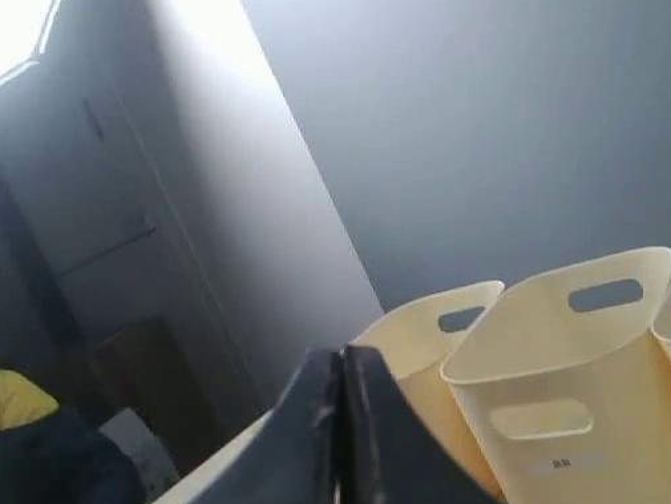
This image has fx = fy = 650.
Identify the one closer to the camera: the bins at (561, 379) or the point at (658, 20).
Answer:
The bins at (561, 379).
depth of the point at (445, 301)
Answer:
0.83 meters.
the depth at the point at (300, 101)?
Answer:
1.35 meters.
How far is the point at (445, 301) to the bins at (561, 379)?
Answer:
0.36 meters.
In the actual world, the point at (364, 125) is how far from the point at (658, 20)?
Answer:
0.56 meters.
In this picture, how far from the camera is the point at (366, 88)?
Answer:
1.21 meters.
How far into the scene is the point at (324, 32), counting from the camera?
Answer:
1.23 meters.
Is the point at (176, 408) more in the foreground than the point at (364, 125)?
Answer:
Nope.
